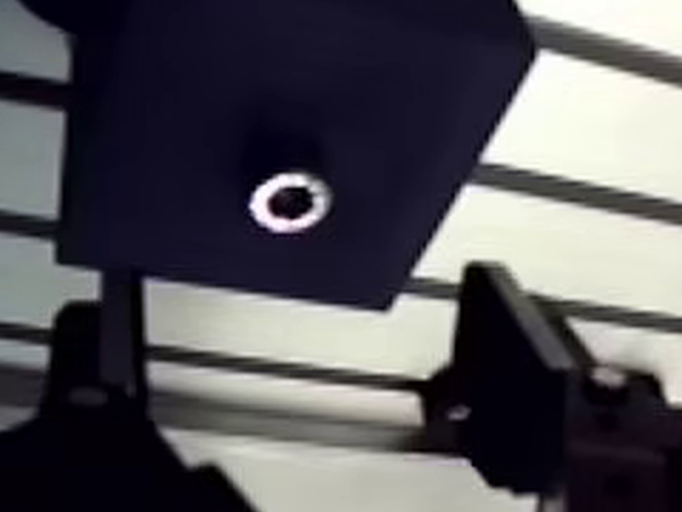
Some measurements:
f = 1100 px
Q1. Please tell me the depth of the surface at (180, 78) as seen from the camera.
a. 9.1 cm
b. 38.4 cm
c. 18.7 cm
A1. c.

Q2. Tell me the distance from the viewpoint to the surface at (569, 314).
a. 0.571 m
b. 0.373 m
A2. b.

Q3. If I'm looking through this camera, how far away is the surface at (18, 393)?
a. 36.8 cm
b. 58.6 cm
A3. a.

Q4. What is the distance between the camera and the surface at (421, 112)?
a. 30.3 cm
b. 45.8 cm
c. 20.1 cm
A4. c.

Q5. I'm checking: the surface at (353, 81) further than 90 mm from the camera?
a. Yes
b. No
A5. a.

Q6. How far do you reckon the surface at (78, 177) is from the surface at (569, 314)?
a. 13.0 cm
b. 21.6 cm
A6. b.

